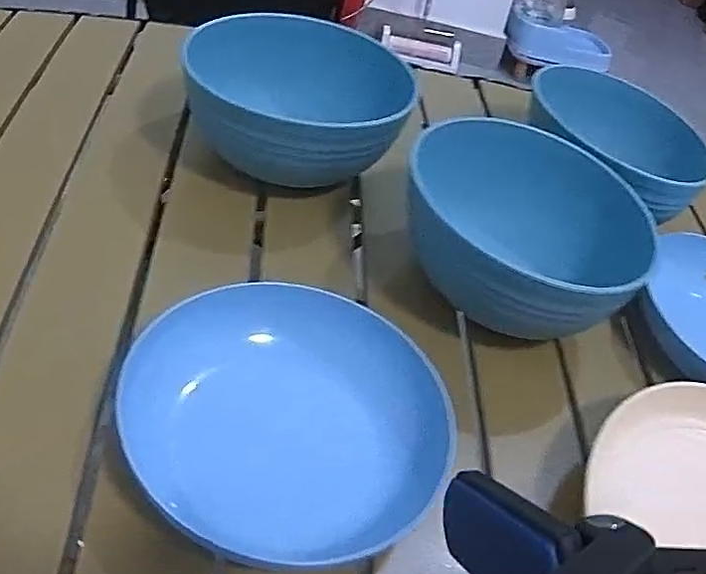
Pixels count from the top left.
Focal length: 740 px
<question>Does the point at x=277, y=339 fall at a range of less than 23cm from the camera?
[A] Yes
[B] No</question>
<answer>[B] No</answer>
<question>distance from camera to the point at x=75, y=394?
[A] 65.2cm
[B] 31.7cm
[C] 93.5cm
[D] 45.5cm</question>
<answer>[B] 31.7cm</answer>
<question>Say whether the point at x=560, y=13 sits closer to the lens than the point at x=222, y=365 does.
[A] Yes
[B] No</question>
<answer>[B] No</answer>
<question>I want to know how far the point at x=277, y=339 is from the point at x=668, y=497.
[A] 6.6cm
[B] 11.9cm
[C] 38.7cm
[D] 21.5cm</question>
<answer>[D] 21.5cm</answer>
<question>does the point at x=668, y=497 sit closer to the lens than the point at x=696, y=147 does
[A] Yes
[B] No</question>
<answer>[A] Yes</answer>
